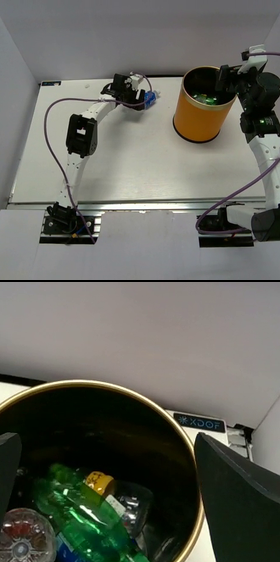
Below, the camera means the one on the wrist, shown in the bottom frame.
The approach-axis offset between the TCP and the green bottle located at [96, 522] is 6.1 cm.
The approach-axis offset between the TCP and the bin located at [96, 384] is 17.2 cm.
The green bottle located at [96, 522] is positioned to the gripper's left.
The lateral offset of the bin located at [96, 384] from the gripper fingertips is 2.2 cm to the left.
